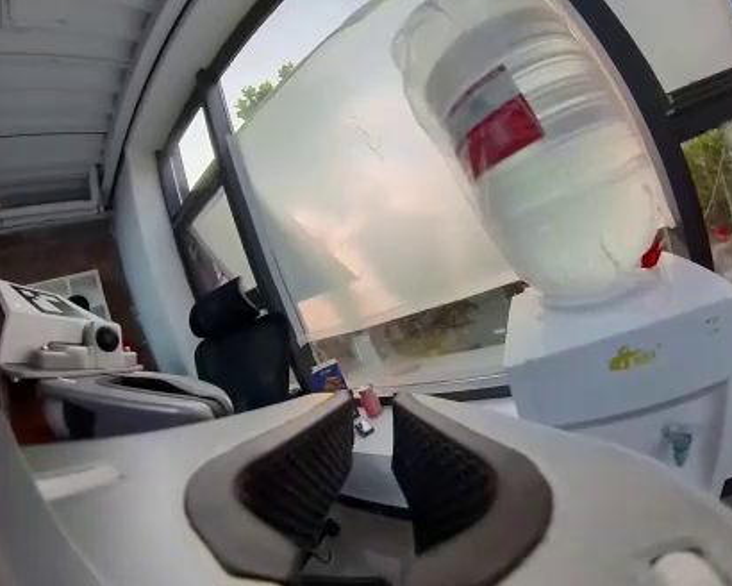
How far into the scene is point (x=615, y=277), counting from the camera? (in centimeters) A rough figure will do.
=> 23 cm
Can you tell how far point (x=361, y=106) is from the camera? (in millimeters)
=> 906 mm
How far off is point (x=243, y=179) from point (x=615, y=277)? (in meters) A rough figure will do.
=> 1.60 m
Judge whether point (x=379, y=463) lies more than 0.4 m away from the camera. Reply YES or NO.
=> YES
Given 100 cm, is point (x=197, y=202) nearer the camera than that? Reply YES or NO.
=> NO
